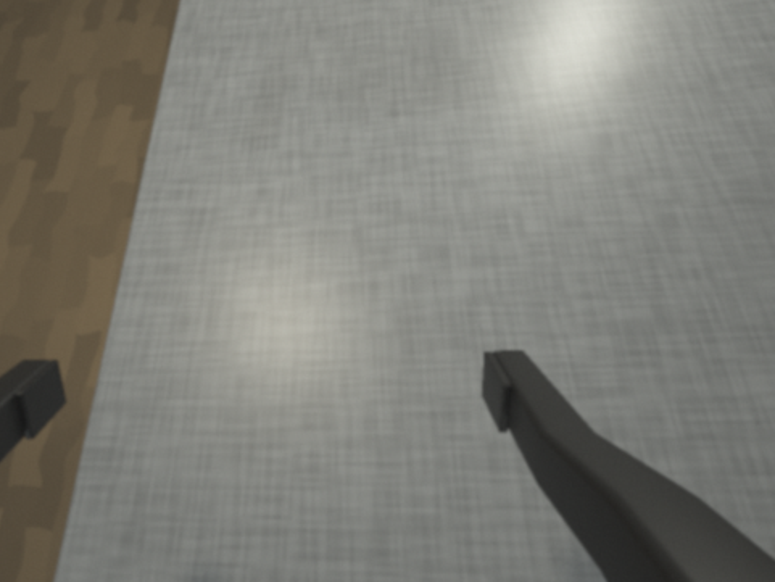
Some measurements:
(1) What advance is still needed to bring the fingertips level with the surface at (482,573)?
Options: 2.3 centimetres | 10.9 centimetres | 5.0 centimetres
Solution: 2.3 centimetres
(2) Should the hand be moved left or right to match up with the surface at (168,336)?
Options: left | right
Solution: left
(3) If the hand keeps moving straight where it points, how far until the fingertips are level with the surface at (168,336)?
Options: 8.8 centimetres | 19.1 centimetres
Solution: 8.8 centimetres
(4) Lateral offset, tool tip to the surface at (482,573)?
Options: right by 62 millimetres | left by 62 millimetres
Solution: right by 62 millimetres
